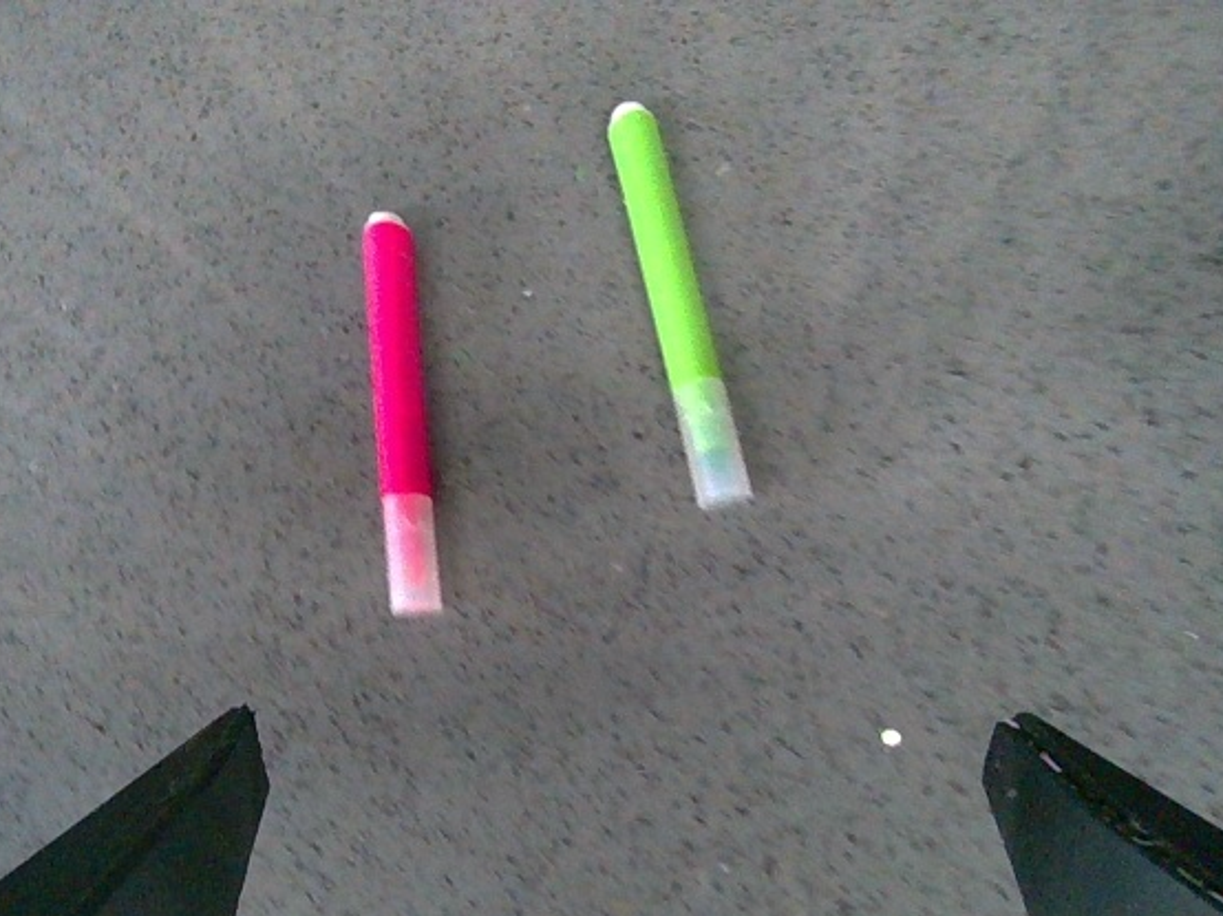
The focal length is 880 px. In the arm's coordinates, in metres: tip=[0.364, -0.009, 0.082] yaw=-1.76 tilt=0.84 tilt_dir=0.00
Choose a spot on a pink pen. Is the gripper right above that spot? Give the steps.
Pink pen: pixel (389, 252)
Spot straight below the gripper: (673, 781)
Error right in the picture ≈ -0.085 m
Error up in the picture ≈ 0.164 m
Picture right, in the arm's axes = (cos(yaw), sin(yaw)) = (cos(-1.76), sin(-1.76)) = (-0.188, -0.982)
Picture up, in the arm's axes = (-sin(yaw), cos(yaw)) = (0.982, -0.188)
Move = error right * picture right + error up * picture up = -0.085 * (-0.188, -0.982) + 0.164 * (0.982, -0.188) = (0.177, 0.053) m
Goal = tip + move = (0.364, -0.009) + (0.177, 0.053) = (0.541, 0.044) m
Distance to move = sqrt(0.177^2 + 0.053^2) = 0.185 m
Lined up (within 0.02 m)? 0.185 >= 0.02, so no
